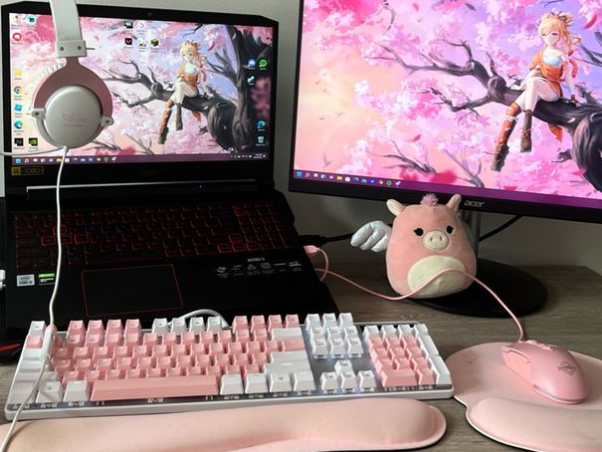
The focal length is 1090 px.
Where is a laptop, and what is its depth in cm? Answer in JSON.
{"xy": [150, 175], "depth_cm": 139.6}
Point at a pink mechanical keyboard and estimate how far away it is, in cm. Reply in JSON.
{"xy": [220, 364], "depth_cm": 109.6}
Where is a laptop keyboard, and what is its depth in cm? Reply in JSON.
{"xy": [147, 233], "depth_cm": 132.8}
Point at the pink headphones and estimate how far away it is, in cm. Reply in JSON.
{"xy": [71, 85], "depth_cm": 115.3}
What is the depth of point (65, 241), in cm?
128.6
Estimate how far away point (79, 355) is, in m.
1.094
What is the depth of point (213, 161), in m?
1.423
